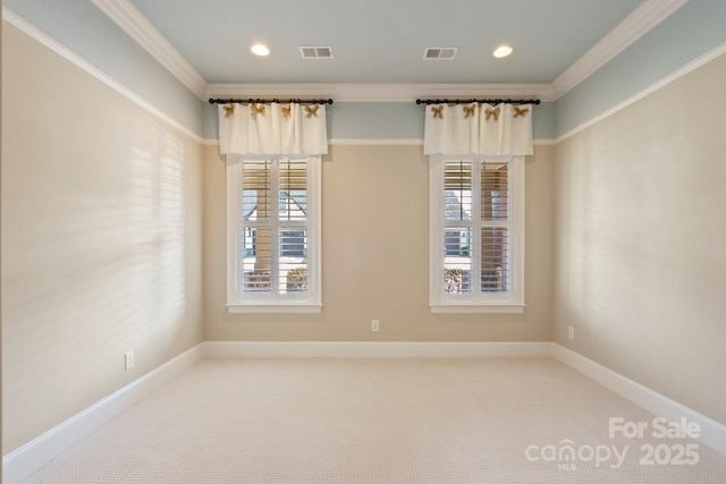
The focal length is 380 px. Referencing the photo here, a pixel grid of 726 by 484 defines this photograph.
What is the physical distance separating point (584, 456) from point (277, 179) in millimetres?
3355

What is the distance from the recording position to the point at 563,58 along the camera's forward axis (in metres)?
3.29

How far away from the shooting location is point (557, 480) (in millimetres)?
2074

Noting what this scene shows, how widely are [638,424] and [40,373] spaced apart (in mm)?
3748

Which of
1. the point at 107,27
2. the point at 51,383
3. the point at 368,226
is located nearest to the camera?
the point at 51,383

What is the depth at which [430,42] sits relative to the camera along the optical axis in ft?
10.0

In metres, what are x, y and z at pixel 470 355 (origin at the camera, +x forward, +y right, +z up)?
(3.86, 1.10, -1.16)

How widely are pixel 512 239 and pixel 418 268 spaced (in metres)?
1.01

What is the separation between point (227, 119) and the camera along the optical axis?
380cm

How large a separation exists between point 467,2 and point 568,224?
2213 mm

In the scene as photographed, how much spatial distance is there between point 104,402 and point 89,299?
0.74 meters

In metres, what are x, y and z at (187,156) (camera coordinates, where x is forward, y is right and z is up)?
(3.58, -1.66, 0.81)

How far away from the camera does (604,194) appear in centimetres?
318

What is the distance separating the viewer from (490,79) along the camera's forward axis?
3664 millimetres

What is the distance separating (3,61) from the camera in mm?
1941

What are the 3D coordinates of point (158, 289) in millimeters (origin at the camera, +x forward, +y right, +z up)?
(3146, -1707, -397)

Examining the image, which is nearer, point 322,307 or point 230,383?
point 230,383

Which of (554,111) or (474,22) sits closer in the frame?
(474,22)

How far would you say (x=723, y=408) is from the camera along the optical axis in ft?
7.43

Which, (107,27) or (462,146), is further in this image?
(462,146)

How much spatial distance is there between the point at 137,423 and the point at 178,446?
475 mm

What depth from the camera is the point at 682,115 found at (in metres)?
2.48

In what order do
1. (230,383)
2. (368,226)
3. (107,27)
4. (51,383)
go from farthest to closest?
(368,226) > (230,383) > (107,27) > (51,383)
